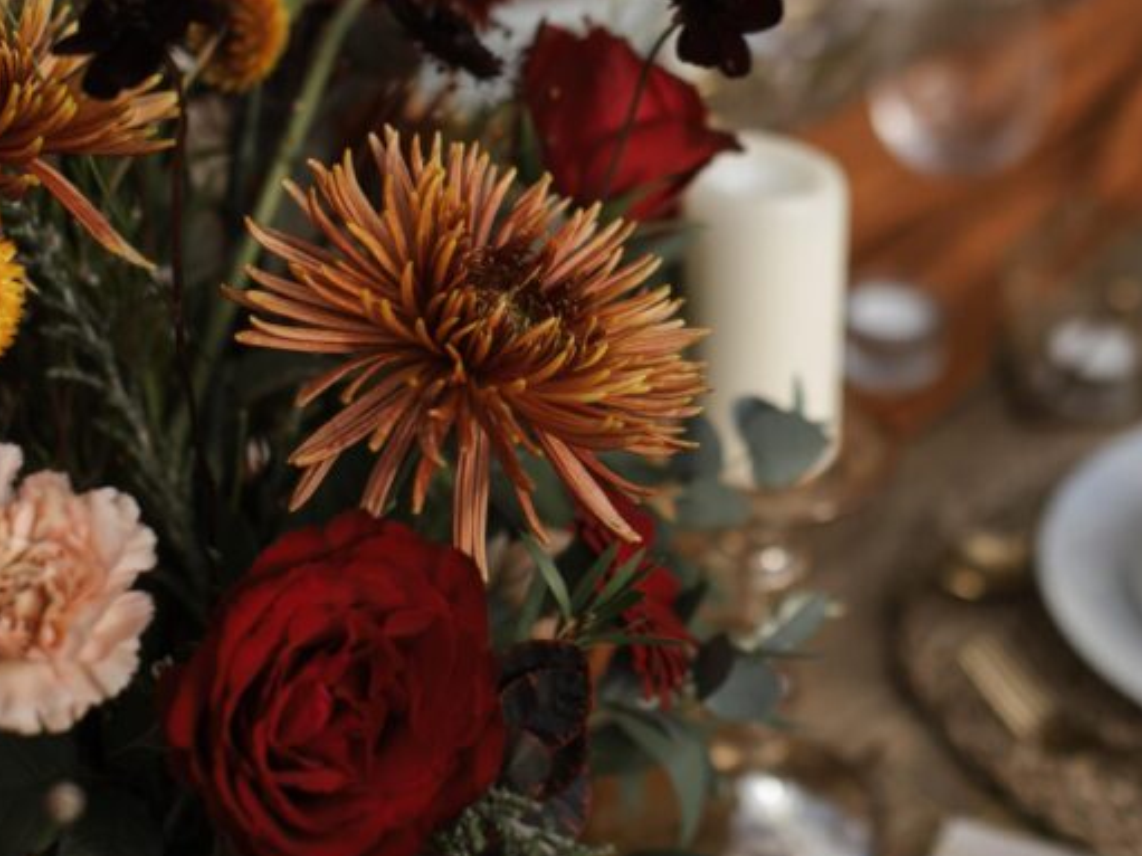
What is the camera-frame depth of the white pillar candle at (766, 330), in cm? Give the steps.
Edge pixels: (751, 131), (751, 486)
Physical size across the line of sight ≈ 11.4 cm
Apparent size = 486 − 131 = 355 px
Focal length ≈ 2170 px
Distance from the camera = focal length × physical size ÷ apparent size = 2170 × 11.4 ÷ 355 = 69.7 cm
